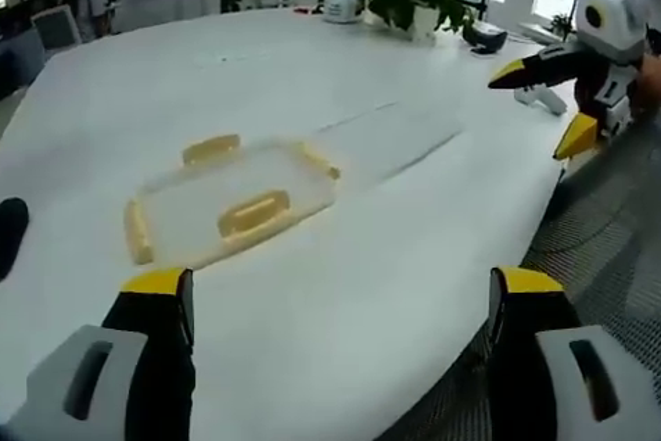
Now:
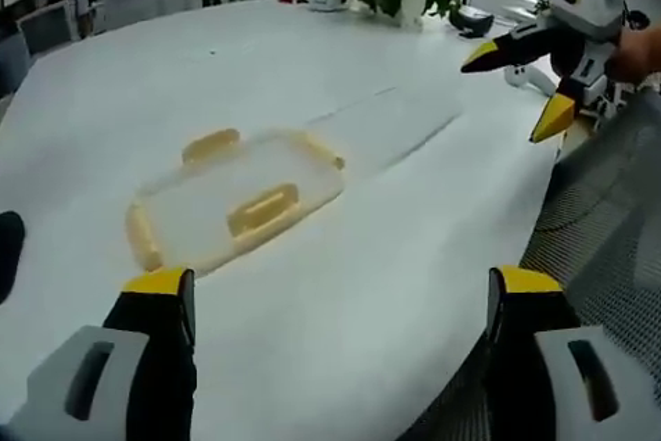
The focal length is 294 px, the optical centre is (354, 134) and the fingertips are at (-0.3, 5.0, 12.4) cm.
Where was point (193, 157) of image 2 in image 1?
[194, 159]
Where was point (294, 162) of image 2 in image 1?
[290, 170]
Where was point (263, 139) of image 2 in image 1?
[264, 146]
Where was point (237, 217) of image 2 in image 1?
[226, 218]
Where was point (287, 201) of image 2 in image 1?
[278, 207]
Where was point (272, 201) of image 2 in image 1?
[261, 206]
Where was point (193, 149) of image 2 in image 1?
[192, 151]
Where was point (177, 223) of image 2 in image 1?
[172, 222]
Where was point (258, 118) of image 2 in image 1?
[263, 124]
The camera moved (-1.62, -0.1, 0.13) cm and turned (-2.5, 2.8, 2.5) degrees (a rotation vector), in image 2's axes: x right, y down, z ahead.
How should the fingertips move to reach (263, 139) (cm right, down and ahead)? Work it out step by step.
Match in image 1: (264, 146)
Lens distortion: small
With the camera's turn undone = (264, 146) rotated by (2.5, -2.8, -2.5) degrees = (248, 138)
Parallax in x = 248 - 263 = -15 px
Pixels from centre = 248 - 354 = -106 px
Depth = (focal length · move right - pixels from centre · move ahead) / parallax = (294 · (-1.62) - (-106) · 0.13) / (-15) = (-476.28 - (-13.78)) / (-15) = -462.5 / (-15) = 30.8 cm
Right of the camera ≈ -9.8 cm
Down from the camera ≈ 0.5 cm
Offset = (right, down, depth) - fingertips = (-9.8, 0.5, 30.8) - (-0.3, 5.0, 12.4) = (-9.5, -4.5, 18.4) cm
Between the fingers? no
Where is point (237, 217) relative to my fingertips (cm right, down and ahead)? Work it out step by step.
Match in image 1: (226, 218)
Lens distortion: too large to triangulate
Depth by eye ≈ 18.4 cm
Right of the camera ≈ -7.9 cm
Down from the camera ≈ 5.6 cm
Offset = (right, down, depth) - fingertips = (-7.9, 5.6, 18.4) - (-0.3, 5.0, 12.4) = (-7.6, 0.6, 6.0) cm
Between the fingers? no
